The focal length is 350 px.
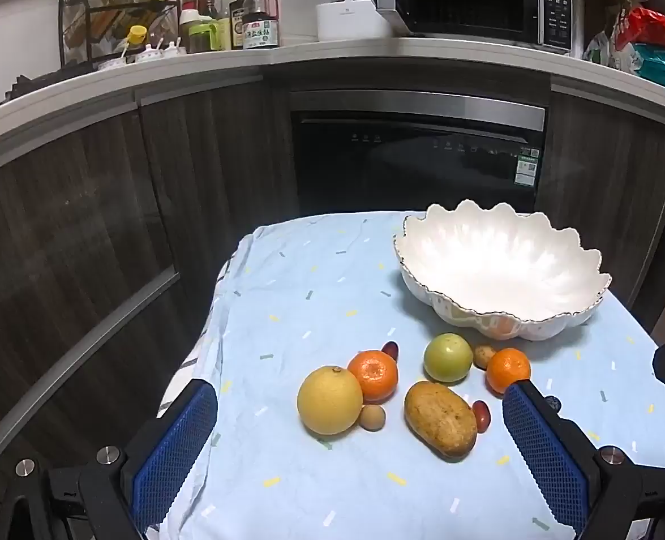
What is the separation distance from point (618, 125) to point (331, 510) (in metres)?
0.772

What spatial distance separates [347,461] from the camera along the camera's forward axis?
0.250 m

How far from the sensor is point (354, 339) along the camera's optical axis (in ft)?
1.222

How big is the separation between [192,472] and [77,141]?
46.4 centimetres

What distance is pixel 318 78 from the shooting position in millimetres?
708

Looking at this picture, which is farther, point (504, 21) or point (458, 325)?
point (504, 21)

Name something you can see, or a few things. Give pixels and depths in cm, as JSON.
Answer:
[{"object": "green apple", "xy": [447, 358], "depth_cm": 29.7}, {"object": "open microwave", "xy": [471, 0], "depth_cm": 63.4}, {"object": "light blue cloth", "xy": [352, 510], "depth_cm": 21.3}, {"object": "yellow citrus", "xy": [329, 400], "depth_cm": 25.0}, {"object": "brownish mango", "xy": [441, 420], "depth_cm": 24.5}, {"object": "built-in dishwasher", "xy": [415, 153], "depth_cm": 71.2}]

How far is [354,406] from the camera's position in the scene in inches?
10.14

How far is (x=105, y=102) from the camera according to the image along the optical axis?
406 millimetres

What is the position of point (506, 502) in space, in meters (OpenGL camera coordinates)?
(0.131, -0.178, -0.197)

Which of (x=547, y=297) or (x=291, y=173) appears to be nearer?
(x=547, y=297)

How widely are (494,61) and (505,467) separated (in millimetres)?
641

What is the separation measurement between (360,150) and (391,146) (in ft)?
0.245

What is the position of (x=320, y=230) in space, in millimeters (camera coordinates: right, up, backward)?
(-21, 67, -590)

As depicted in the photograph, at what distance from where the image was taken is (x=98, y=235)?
1.512ft

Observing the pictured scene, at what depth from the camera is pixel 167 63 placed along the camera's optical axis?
18.34 inches

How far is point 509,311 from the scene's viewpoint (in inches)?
14.93

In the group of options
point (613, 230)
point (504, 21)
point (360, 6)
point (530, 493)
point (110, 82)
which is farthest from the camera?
point (360, 6)
